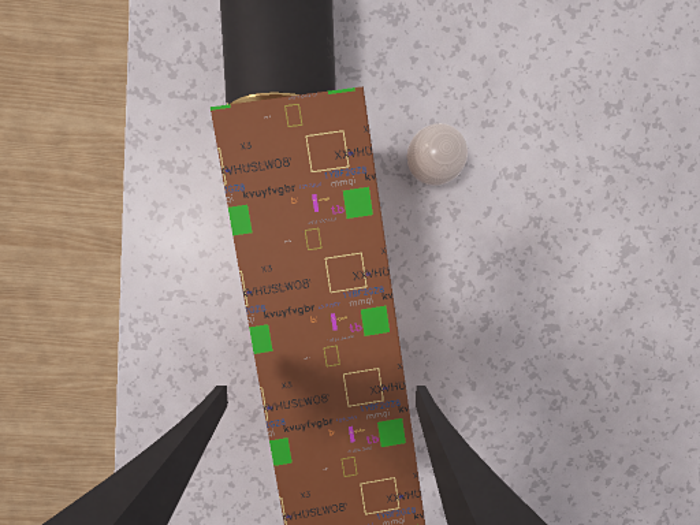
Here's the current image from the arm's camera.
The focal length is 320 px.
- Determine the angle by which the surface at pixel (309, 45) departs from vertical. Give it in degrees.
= 53
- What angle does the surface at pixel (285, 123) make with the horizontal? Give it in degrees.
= 0
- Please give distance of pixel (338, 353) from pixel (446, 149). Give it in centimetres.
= 13.9
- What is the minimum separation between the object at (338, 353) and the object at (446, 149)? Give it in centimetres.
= 3.5
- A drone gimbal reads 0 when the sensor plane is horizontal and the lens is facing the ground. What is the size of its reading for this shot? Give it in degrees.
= 5
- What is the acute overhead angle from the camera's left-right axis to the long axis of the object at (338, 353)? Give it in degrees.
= 81
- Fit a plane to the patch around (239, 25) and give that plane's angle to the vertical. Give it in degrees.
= 60
